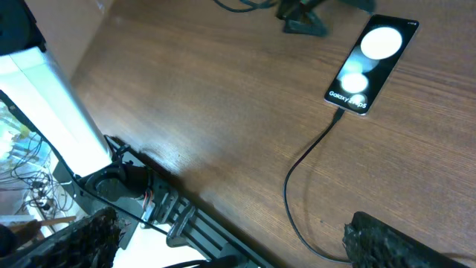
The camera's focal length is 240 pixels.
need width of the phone ~7 cm
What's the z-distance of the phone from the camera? ~38 cm
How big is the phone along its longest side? ~17 cm
